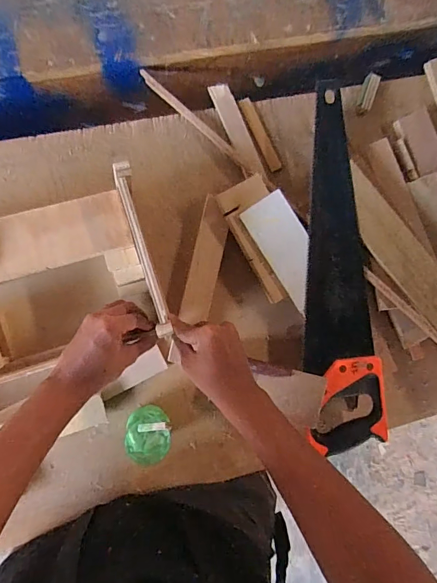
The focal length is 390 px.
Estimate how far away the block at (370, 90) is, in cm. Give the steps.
Opposite edges: (374, 73), (361, 112)
Actual span ≈ 6.3 cm
Apparent span = √((374 − 361)² + (112 − 73)²) = 41 px
Distance = focal length × actual span ÷ apparent span = 390 × 6.3 ÷ 41 = 59.9 cm
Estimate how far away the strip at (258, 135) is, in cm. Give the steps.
Opposite edges: (243, 99), (278, 171)
Actual span ≈ 11.9 cm
Apparent span = √((278 − 243)² + (171 − 99)²) = 80 px
Distance = focal length × actual span ÷ apparent span = 390 × 11.9 ÷ 80 = 58.0 cm
